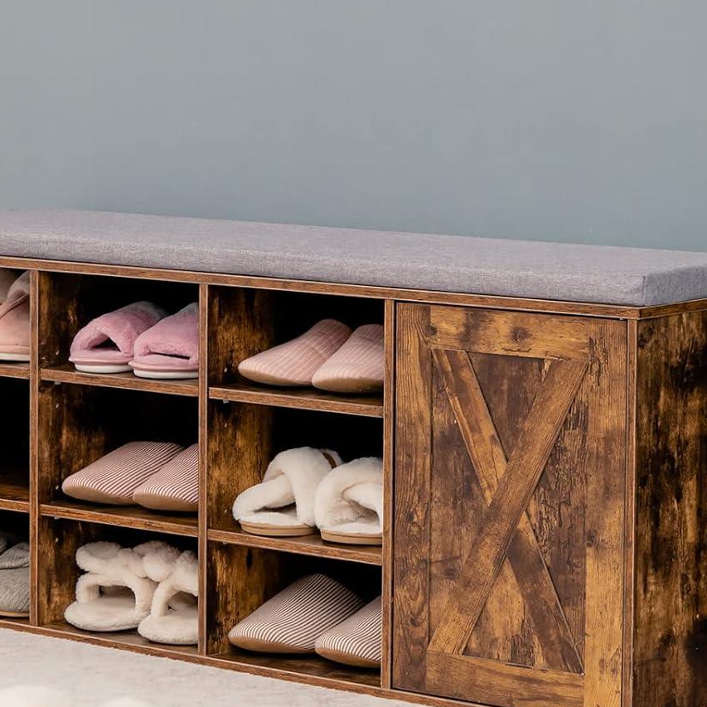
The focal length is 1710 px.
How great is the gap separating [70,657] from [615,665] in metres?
0.84

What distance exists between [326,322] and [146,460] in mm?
374

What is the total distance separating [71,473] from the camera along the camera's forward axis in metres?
2.77

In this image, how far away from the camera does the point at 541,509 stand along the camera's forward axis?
2328mm

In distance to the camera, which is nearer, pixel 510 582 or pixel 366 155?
pixel 510 582

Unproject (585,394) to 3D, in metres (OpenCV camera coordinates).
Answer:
(0.30, 0.05, 2.27)

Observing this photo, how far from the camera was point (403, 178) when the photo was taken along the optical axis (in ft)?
9.11

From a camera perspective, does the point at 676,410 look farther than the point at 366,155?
No

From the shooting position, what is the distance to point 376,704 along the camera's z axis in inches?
96.3

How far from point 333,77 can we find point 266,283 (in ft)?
1.63

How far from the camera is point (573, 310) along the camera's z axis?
226cm

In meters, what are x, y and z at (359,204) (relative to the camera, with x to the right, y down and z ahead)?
(0.01, -0.25, 2.82)

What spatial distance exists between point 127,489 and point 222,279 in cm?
40

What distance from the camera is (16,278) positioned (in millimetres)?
2880

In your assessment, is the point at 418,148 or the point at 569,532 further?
the point at 418,148

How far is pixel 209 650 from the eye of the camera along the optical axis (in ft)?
8.55

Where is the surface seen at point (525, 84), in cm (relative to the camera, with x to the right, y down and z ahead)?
(27, -42, 266)

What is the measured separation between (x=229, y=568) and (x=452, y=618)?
0.39m

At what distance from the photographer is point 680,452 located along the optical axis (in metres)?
2.32

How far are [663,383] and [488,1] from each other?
28.9 inches

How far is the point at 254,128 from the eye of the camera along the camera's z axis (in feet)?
9.45
